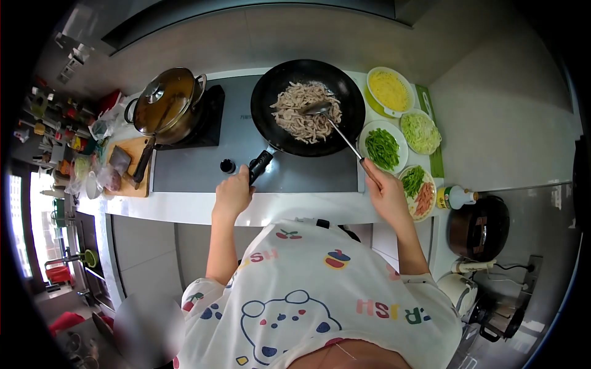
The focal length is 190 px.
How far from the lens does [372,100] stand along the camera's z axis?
60.9 centimetres

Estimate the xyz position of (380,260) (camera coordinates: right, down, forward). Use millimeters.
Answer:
(141, 136, 294)

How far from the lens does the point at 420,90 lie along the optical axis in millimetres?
669

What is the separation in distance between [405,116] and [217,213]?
718 millimetres

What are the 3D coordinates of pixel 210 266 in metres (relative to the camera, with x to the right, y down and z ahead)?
(-0.192, 0.176, 0.344)

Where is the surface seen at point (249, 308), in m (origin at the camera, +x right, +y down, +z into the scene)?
(-0.066, 0.163, 0.201)

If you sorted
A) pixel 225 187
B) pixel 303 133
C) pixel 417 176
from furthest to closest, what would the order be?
pixel 417 176 → pixel 303 133 → pixel 225 187

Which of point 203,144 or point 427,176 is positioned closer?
point 203,144

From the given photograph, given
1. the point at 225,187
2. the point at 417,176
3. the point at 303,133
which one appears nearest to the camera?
the point at 225,187

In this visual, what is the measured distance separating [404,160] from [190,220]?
33.14 inches

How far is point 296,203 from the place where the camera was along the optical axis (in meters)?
0.61

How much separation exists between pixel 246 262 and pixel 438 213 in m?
0.75

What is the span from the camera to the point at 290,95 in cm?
54.5

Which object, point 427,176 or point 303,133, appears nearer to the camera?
point 303,133

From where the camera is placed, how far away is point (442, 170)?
0.65 metres

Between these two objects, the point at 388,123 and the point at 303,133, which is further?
the point at 388,123

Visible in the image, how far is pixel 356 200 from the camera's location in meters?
0.63

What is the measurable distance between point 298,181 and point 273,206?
0.12 m

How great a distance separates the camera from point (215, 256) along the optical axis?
0.34m

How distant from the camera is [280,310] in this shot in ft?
0.66

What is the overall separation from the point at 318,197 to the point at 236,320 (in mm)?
469

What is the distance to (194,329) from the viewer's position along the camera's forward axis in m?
0.16

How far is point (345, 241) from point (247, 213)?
0.36 meters
